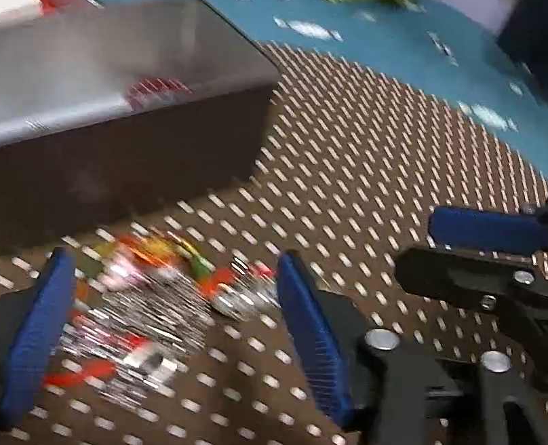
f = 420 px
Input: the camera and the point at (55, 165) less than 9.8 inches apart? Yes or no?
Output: yes
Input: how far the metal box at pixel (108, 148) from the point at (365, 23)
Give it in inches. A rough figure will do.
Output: 44
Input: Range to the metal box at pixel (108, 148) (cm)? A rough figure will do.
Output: 15
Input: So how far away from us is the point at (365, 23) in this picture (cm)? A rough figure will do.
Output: 108
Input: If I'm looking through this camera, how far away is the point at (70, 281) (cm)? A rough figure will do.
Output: 10
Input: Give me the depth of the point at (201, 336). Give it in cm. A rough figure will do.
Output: 16
